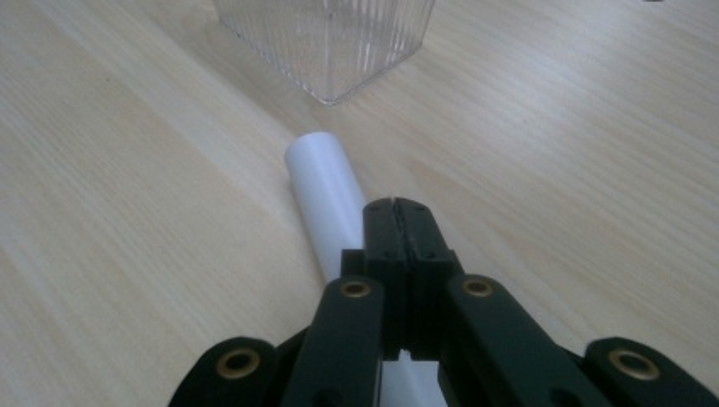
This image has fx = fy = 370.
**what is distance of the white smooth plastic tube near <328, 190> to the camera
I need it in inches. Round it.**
Around 6 in

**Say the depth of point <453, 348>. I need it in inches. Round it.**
Around 3 in

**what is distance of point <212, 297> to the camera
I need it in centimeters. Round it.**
Around 14 cm

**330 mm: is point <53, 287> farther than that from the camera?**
No

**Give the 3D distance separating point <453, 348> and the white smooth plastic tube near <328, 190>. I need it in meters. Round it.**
Around 0.08 m

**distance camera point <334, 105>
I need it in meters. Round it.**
Around 0.19 m

